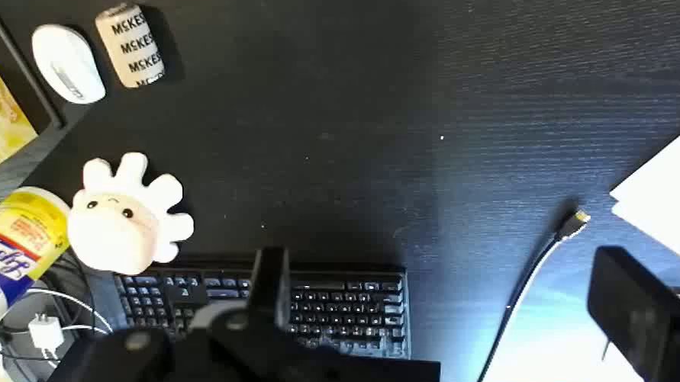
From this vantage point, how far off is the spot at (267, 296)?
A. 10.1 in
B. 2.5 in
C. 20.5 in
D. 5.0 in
D
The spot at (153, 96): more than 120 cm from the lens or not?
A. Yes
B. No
B
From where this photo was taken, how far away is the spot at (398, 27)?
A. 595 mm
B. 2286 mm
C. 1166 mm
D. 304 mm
A
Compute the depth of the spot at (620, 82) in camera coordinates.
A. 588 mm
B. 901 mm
A
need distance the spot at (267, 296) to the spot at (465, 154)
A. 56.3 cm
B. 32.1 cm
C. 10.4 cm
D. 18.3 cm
A
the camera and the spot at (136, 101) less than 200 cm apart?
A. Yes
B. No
A
